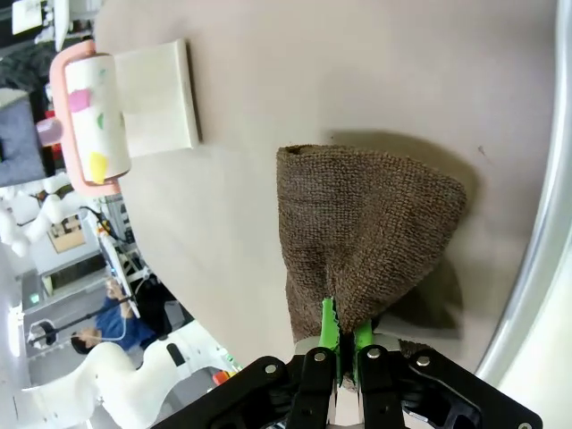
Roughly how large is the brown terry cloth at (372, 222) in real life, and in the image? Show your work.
Physical size ≈ 6.5 cm
Edges: (370, 150), (376, 314)
Size in the image = √((376 − 370)² + (314 − 150)²) = 164 px
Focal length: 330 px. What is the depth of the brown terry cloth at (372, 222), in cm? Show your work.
Distance = focal length × physical size / size in the image = 330 × 6.5 / 164 = 13.1 cm
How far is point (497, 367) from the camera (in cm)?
13.9
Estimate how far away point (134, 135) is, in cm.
28.6
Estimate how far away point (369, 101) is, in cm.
15.2
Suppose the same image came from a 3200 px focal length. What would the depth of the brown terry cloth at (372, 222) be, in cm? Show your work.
Distance = focal length × physical size / size in the image = 3200 × 6.5 / 164 = 126.8 cm
